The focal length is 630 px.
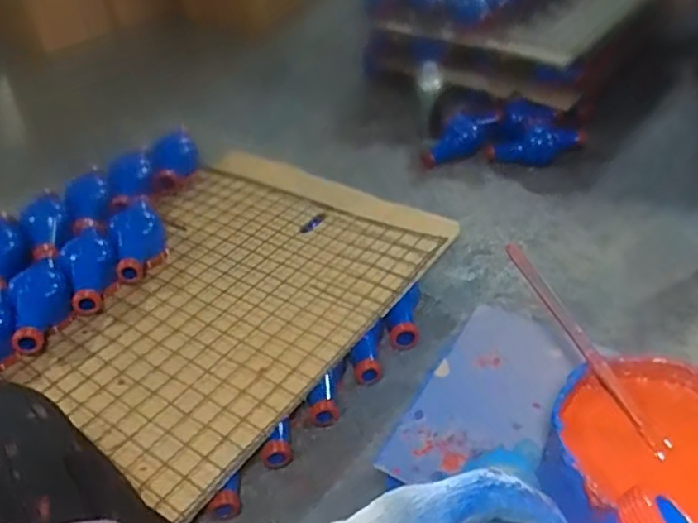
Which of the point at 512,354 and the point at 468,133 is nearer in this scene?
the point at 512,354

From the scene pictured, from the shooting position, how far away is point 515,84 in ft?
4.640

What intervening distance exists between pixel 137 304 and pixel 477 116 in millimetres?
839

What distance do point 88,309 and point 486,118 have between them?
91.7 cm

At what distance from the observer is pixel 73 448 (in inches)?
17.66

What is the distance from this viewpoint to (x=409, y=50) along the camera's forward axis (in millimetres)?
1520

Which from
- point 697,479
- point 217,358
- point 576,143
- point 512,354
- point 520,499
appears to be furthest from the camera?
point 576,143

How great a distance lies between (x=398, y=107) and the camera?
1.554 metres

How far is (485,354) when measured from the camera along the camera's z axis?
677mm

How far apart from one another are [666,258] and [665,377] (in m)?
0.691

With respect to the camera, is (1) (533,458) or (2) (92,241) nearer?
(1) (533,458)

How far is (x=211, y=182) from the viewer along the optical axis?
129.7 centimetres

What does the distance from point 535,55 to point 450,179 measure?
0.350 metres

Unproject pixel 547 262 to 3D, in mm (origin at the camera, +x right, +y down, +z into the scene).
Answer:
(365, 2, 1168)

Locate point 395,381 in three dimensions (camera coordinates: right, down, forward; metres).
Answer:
(0.075, 0.193, 1.018)

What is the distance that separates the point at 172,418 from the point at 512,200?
816 mm

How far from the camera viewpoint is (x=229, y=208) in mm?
1192

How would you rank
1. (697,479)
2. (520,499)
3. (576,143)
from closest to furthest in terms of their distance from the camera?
(520,499) → (697,479) → (576,143)

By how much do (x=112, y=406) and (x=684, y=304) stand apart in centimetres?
91.8

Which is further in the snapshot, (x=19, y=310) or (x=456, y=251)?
(x=456, y=251)

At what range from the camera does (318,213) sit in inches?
46.18

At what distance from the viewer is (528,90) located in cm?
140.7

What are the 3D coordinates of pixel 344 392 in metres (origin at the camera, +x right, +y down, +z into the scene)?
(-0.007, 0.201, 0.973)
